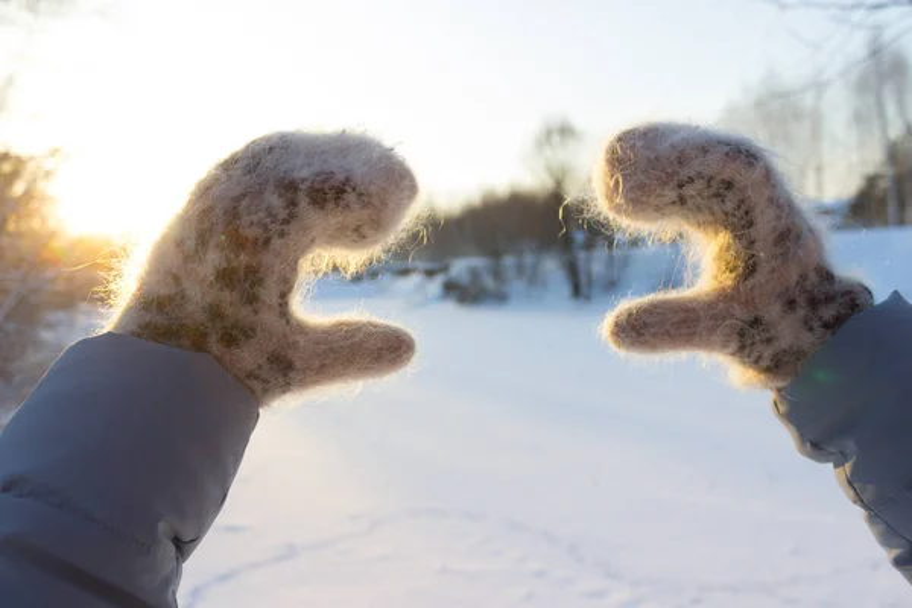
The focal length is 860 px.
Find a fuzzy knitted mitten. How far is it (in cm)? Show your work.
Position in the image: (262, 257)
Edge pixels: (192, 348), (380, 145)
Span in pixels = sqrt((380 - 192)**2 + (348 - 145)**2) = 277 px
True span ~ 16.0 cm
Depth = focal length * true span / span in pixels = 860 * 16.0 / 277 = 49.7 cm
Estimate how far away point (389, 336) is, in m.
0.551
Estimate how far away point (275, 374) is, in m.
0.504
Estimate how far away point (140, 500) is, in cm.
41.4
